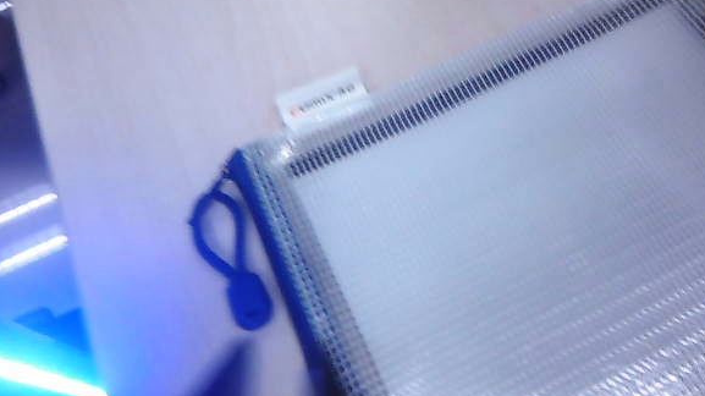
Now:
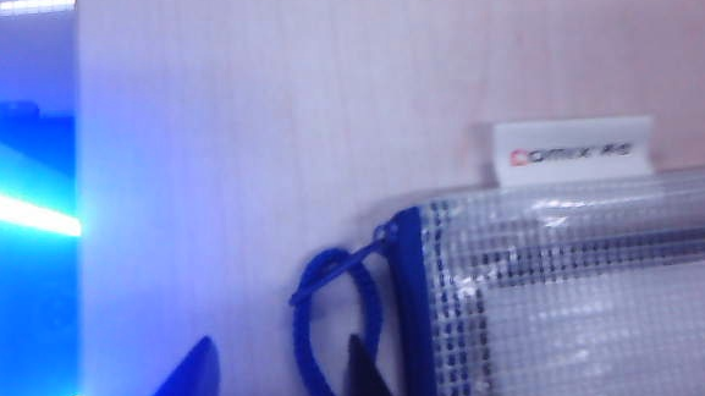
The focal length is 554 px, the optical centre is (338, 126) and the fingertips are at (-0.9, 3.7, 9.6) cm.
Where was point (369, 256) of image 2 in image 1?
[222, 183]
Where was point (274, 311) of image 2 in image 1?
[184, 235]
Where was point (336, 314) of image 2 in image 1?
[218, 227]
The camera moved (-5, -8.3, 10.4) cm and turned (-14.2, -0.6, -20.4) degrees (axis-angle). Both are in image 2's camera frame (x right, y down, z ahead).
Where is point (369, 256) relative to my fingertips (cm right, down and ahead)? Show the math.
Same point in image 1: (222, 183)
Lens distortion: small
Corrected for the turn = (222, 183) rotated by (14.2, 0.6, 20.4) degrees = (238, 4)
Shift in y = 4 - 256 = -252 px
Pixels from centre = 4 - 126 = -122 px
Depth = (focal length * move down - pixels from centre * move ahead) / shift = (554 * (-8.3) - (-122) * 10.4) / (-252) = (-4598.2 - (-1268.8)) / (-252) = -3329.4 / (-252) = 13.2 cm
Right of the camera = (x - centre x) * depth / focal length = (369 - 338) * 13.2 / 554 = 0.7 cm
Down from the camera = (y - centre y) * depth / focal length = (256 - 126) * 13.2 / 554 = 3.1 cm
Offset = (right, down, depth) - fingertips = (0.7, 3.1, 13.2) - (-0.9, 3.7, 9.6) = (1.6, -0.6, 3.6) cm
Between the fingers? no
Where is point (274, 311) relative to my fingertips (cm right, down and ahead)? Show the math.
Same point in image 1: (184, 235)
Lens distortion: small
Corrected for the turn = (184, 235) rotated by (14.2, 0.6, 20.4) degrees = (187, 40)
Shift in y = 40 - 311 = -271 px
Pixels from centre = 40 - 126 = -86 px
Depth = (focal length * move down - pixels from centre * move ahead) / shift = (554 * (-8.3) - (-86) * 10.4) / (-271) = (-4598.2 - (-894.4)) / (-271) = -3703.8 / (-271) = 13.7 cm
Right of the camera = (x - centre x) * depth / focal length = (274 - 338) * 13.7 / 554 = -1.6 cm
Down from the camera = (y - centre y) * depth / focal length = (311 - 126) * 13.7 / 554 = 4.6 cm
Offset = (right, down, depth) - fingertips = (-1.6, 4.6, 13.7) - (-0.9, 3.7, 9.6) = (-0.7, 0.9, 4.1) cm
Between the fingers? no
